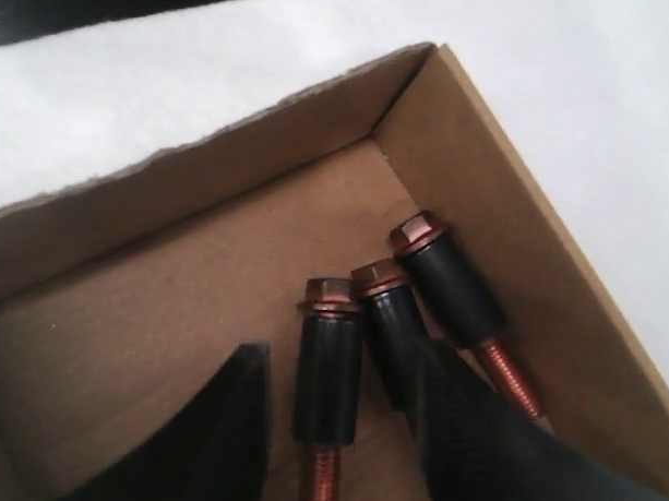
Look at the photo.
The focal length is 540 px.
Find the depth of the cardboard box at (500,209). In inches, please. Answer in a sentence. I'd say 5.8 inches.
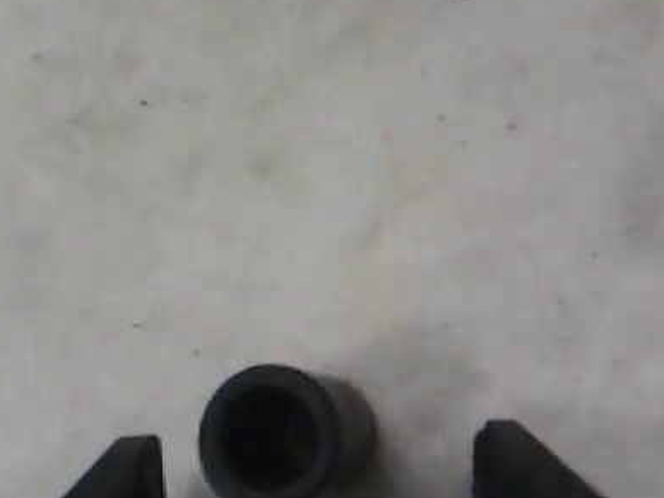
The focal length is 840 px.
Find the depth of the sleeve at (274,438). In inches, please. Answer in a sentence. I'd say 5.0 inches.
